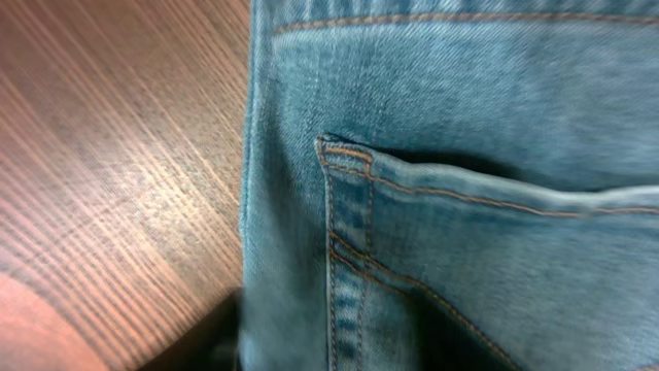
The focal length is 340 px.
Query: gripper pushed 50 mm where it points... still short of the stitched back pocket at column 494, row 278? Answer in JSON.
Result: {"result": false}
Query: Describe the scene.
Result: A piece of blue denim clothing with orange-brown stitching and a pocket lies on a brown, wood-grained surface. A blurry reddish rounded shape shows in the lower left corner, and dark, out-of-focus gripper tips are at the bottom edge.
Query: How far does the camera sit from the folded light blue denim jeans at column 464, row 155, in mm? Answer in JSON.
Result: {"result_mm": 116}
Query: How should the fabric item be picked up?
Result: Pinch a fold of the cloth firmly and lift it slowly so it doesn't slip or unfold.
